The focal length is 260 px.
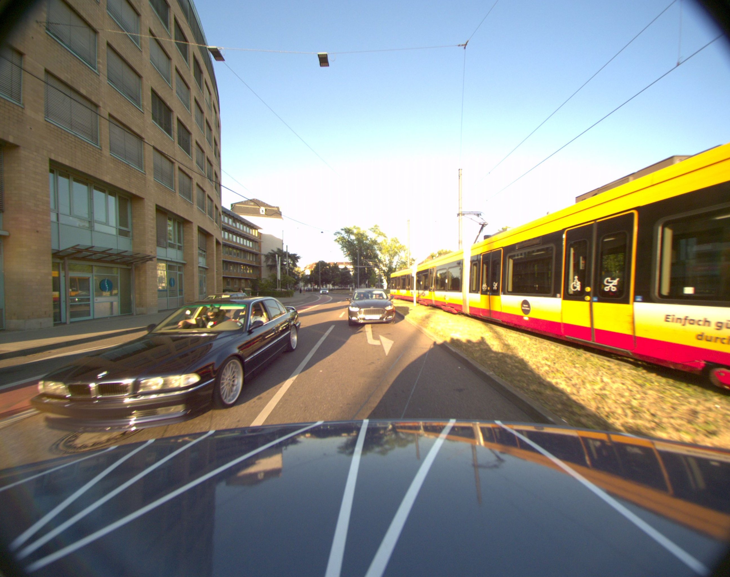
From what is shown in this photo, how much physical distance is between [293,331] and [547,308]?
621cm

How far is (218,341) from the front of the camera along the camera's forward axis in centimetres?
396

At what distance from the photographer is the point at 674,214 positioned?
3.69 meters

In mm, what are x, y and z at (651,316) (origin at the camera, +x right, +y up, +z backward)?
(4342, -380, -3903)

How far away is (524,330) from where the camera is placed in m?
7.03

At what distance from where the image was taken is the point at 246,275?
5696cm

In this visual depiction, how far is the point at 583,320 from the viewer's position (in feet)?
16.8

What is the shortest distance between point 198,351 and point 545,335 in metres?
7.26

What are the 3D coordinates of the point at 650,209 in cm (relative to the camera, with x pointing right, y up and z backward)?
(439, 126, -396)

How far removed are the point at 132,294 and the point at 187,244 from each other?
7.26 metres

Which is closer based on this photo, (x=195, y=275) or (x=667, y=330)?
(x=667, y=330)

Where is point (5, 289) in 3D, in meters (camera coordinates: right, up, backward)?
(-13.30, 0.08, -9.45)

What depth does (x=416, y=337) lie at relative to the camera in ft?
26.4

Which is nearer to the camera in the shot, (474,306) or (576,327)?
(576,327)

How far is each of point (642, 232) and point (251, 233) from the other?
213ft

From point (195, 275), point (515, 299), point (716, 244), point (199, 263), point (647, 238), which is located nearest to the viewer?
point (647, 238)

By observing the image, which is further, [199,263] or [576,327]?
[199,263]

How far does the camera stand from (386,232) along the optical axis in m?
77.4

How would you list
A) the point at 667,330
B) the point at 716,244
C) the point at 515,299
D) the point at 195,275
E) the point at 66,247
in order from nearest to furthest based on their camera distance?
1. the point at 667,330
2. the point at 716,244
3. the point at 515,299
4. the point at 66,247
5. the point at 195,275

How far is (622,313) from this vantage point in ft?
14.3

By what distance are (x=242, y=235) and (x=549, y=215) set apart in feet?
190

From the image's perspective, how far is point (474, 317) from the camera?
10348 millimetres

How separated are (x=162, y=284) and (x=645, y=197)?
2283 centimetres
